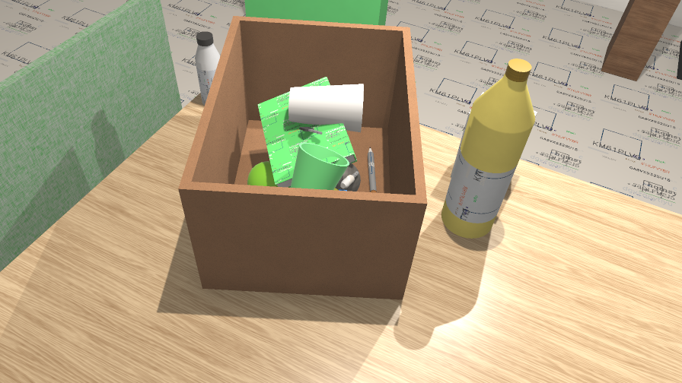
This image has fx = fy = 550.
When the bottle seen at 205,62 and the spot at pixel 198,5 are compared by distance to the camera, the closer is the bottle seen at 205,62.
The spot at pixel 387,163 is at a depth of 102.0 centimetres.
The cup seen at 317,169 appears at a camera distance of 75.8 centimetres.
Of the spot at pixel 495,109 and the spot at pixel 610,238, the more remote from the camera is the spot at pixel 610,238.
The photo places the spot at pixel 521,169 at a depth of 103.2 centimetres.
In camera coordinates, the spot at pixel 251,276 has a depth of 79.4 centimetres.
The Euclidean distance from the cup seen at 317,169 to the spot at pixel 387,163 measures 28.8 centimetres.
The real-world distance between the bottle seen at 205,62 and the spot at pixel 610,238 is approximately 78.2 centimetres.
